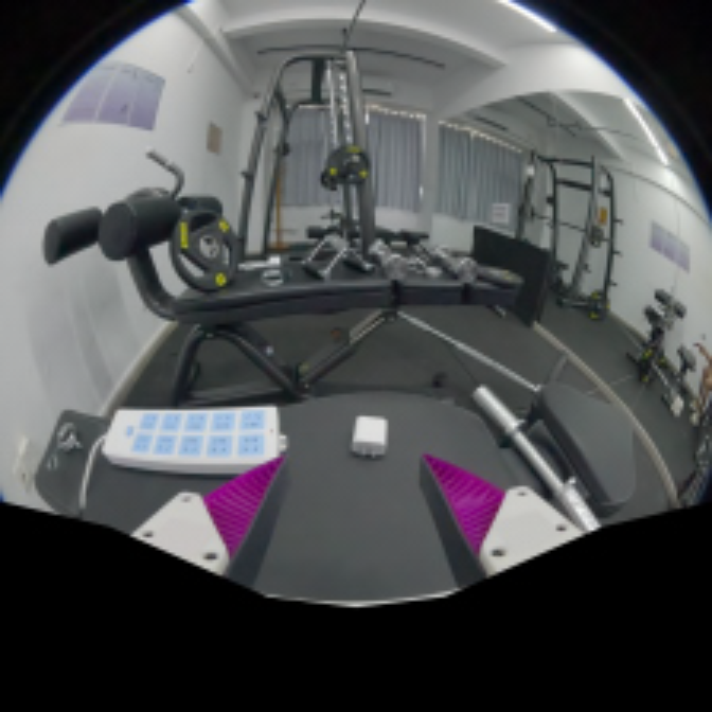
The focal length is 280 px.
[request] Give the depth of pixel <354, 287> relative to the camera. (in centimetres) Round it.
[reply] 75 centimetres
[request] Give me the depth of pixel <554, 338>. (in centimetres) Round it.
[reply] 186 centimetres
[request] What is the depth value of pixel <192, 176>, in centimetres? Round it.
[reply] 164 centimetres
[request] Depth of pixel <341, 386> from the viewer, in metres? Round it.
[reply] 1.33 metres
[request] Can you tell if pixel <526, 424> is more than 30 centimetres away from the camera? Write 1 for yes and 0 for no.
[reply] 1
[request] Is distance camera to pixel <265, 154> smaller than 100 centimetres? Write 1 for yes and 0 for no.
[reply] 0
